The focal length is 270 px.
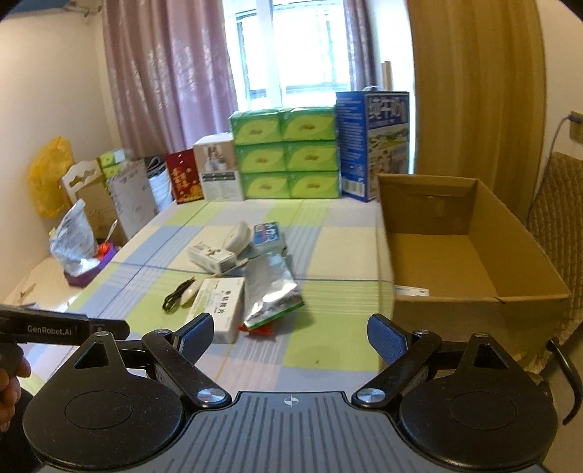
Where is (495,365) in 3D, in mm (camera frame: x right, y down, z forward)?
(66, 37, 64)

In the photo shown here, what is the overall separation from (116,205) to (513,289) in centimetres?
145.6

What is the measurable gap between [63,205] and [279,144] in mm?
1398

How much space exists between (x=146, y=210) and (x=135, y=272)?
1045 mm

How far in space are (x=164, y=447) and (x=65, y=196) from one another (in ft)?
5.59

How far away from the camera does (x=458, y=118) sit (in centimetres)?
61.4

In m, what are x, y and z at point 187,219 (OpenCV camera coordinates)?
(-0.279, -0.086, 0.700)

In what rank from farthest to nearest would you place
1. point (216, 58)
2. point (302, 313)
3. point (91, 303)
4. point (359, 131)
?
1. point (216, 58)
2. point (359, 131)
3. point (91, 303)
4. point (302, 313)

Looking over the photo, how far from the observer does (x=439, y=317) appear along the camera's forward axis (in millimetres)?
212

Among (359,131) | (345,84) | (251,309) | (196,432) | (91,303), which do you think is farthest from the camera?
(345,84)

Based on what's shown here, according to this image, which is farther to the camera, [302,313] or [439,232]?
[439,232]

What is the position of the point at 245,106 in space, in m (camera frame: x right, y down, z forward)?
(-0.285, -0.908, 1.523)

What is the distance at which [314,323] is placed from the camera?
14.65 inches

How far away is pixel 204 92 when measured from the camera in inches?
55.94

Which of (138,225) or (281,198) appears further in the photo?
(138,225)

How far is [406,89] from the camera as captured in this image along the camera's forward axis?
27.30 inches

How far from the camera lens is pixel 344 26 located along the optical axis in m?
1.12

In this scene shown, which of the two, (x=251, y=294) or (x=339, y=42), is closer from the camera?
(x=251, y=294)

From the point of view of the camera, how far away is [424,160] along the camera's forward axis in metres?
0.71

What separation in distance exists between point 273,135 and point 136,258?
1.462ft

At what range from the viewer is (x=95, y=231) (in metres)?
1.15

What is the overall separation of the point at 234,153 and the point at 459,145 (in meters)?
0.66

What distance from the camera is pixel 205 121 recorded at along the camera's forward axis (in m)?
1.53
